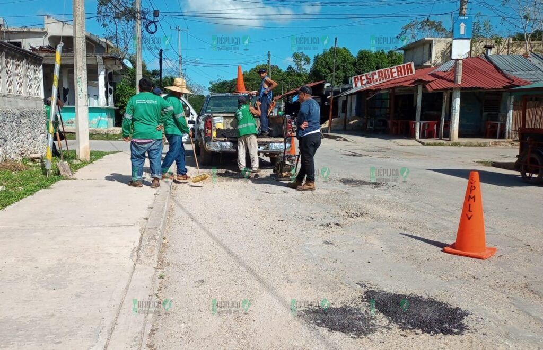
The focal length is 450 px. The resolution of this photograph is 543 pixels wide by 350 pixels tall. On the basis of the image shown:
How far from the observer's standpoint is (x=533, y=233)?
5.98m

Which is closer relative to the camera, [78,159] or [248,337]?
[248,337]

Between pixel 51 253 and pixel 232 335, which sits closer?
pixel 232 335

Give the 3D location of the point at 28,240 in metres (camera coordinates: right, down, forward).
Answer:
(-2.55, 0.69, 4.74)

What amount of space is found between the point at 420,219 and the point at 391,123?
20659 mm

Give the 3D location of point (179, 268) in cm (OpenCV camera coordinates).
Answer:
(-93, 95, 456)

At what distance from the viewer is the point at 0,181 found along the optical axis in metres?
7.84

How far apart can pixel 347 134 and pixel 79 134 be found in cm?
1943

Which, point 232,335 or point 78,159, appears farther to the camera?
point 78,159

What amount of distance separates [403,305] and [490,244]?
2330 mm

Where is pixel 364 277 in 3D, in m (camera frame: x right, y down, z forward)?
(0.90, 1.00, 4.41)

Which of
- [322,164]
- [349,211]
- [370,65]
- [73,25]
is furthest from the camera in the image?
[370,65]

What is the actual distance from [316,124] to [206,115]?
364 centimetres

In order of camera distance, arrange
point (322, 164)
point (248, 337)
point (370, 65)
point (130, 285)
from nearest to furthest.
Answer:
point (248, 337)
point (130, 285)
point (322, 164)
point (370, 65)

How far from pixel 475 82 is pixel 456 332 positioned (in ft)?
70.8

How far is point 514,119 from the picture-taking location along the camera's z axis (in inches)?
909

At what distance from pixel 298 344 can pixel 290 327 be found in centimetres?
25

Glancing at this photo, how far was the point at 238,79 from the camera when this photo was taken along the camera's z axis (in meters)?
14.5

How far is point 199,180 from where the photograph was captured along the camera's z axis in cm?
902

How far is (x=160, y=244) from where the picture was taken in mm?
5145

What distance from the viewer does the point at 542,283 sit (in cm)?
428

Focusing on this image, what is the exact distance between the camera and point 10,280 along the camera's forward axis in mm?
3799

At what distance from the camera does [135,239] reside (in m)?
4.96
